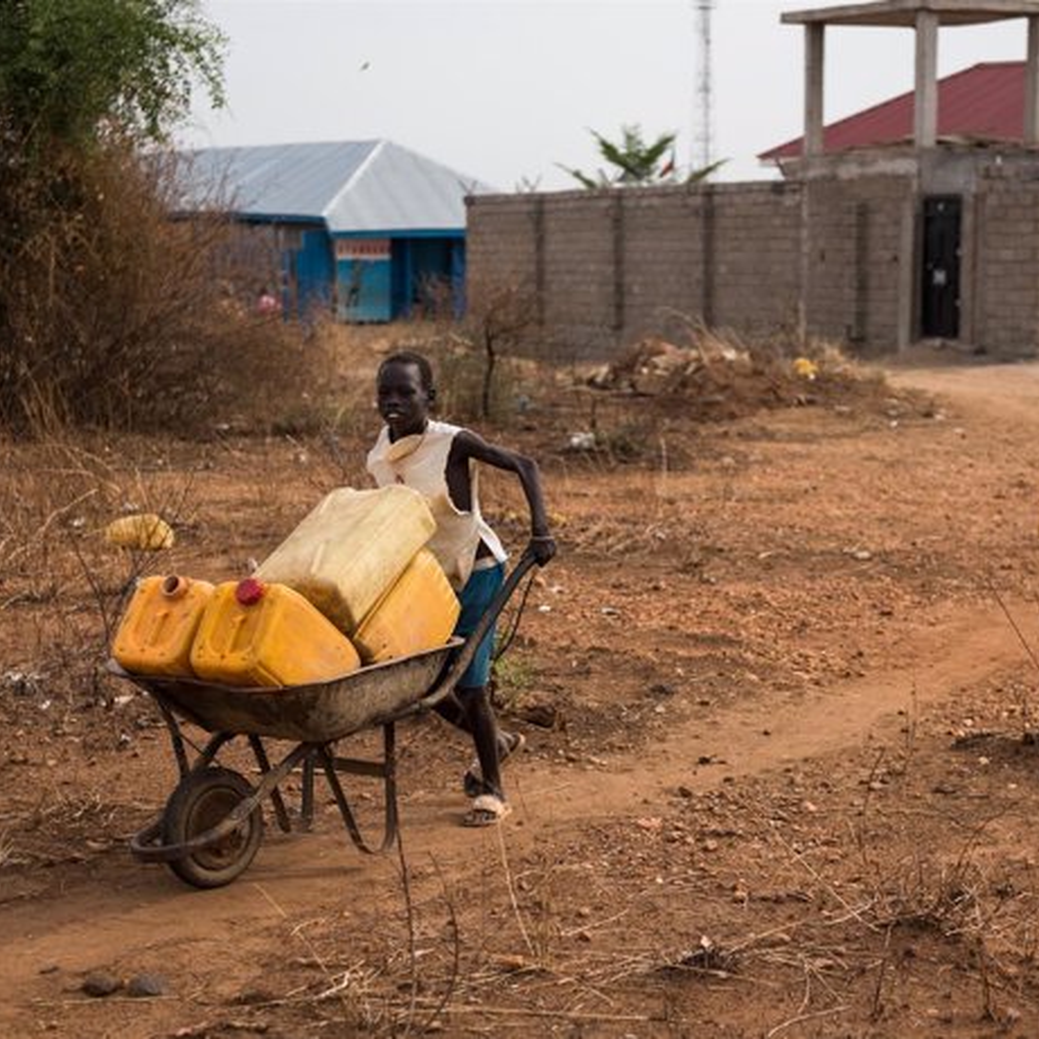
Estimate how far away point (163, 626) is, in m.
4.512
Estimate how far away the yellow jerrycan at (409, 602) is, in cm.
475.4
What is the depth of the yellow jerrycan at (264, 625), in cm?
439.1
